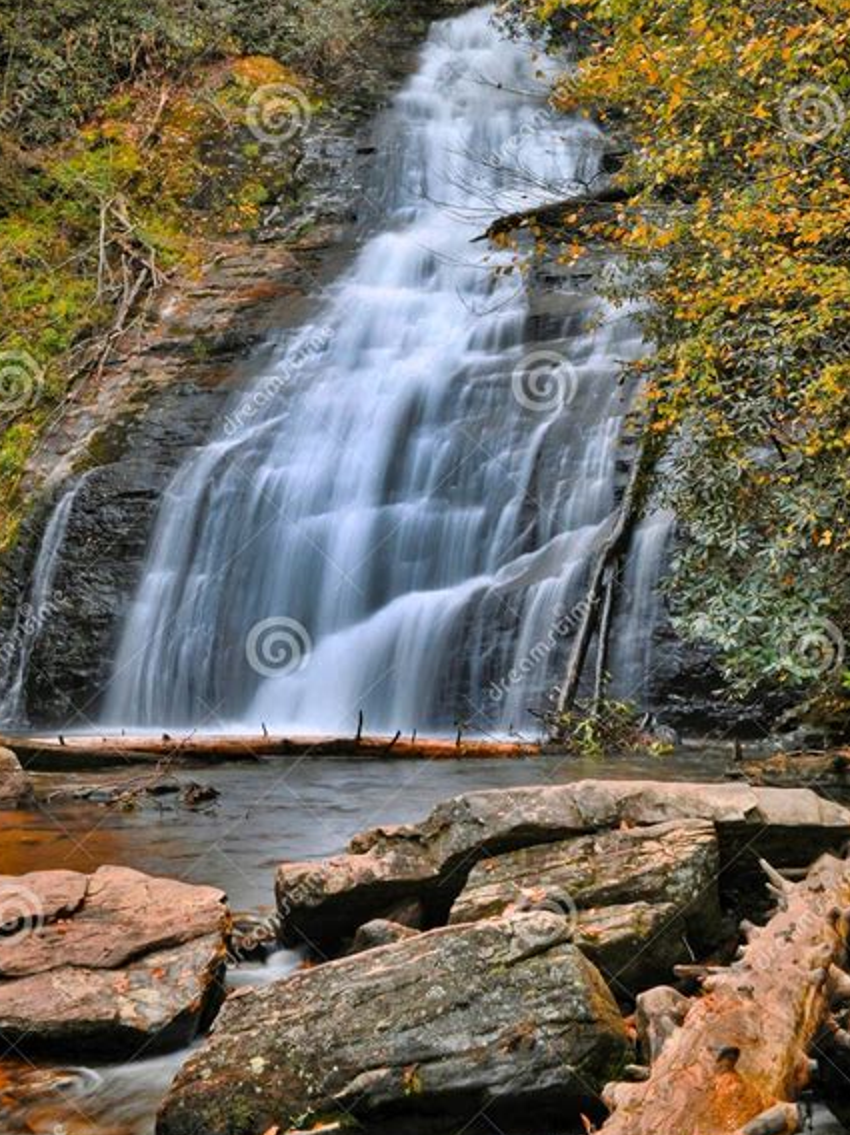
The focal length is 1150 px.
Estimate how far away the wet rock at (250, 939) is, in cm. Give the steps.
Edge pixels: (253, 911), (253, 961)
True span ≈ 24.3 cm
Span in pixels = 961 − 911 = 50 px
Distance from the camera = focal length × true span ÷ span in pixels = 1150 × 24.3 ÷ 50 = 558.9 cm
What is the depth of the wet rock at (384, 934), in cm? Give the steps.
Edge pixels: (349, 950), (420, 931)
True span ≈ 31.5 cm
Span in pixels = √((420 − 349)² + (950 − 931)²) = 73 px
Distance from the camera = focal length × true span ÷ span in pixels = 1150 × 31.5 ÷ 73 = 496.2 cm
